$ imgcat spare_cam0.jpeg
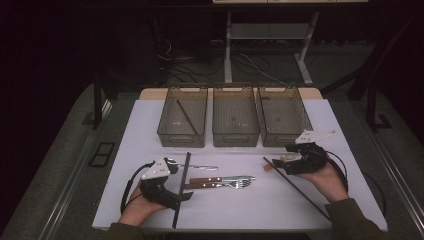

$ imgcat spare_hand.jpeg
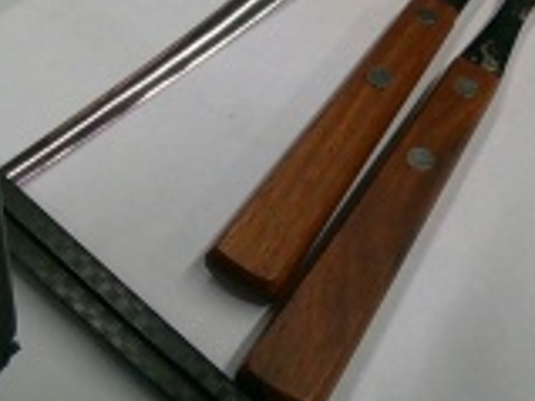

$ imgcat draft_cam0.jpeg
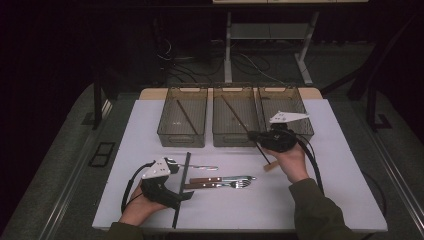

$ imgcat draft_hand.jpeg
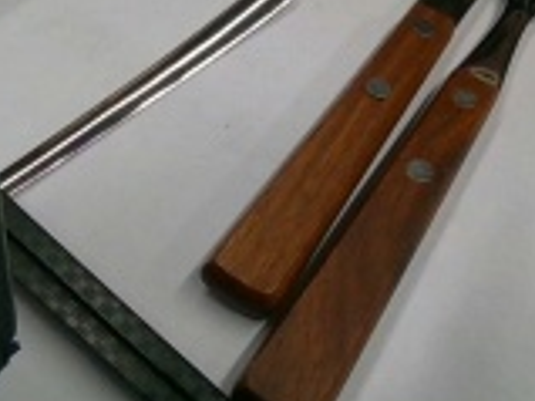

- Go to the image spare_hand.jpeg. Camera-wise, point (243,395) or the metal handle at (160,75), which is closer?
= point (243,395)
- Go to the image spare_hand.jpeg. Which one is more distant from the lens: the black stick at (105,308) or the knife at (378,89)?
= knife
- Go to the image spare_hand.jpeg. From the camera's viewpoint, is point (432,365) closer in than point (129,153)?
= Yep.
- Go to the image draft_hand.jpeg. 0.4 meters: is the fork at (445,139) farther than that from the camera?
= Nope.
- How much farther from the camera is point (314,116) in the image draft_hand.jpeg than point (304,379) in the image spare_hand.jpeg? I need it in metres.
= 0.047
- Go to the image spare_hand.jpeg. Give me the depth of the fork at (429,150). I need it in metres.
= 0.160
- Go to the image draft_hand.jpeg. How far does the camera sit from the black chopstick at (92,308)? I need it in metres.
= 0.138
